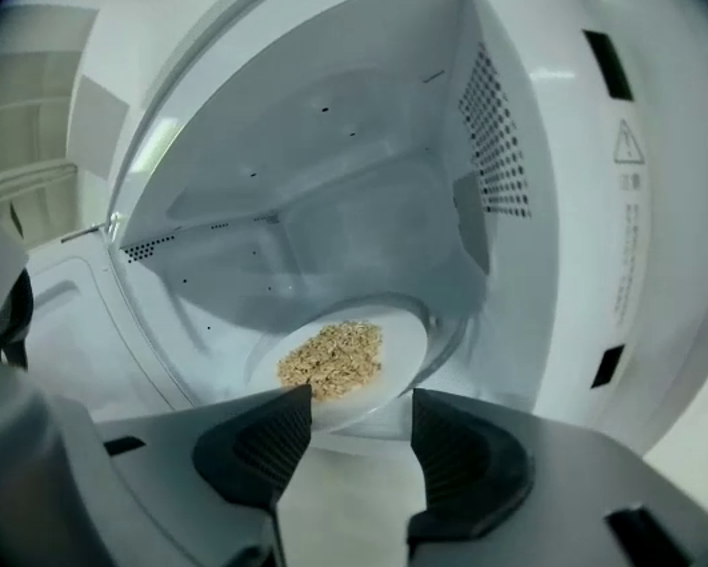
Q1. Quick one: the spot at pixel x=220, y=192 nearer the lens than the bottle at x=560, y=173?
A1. I can't tell, because I don't see any bottle.

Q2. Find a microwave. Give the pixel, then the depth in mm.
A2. x=339, y=210, 312 mm

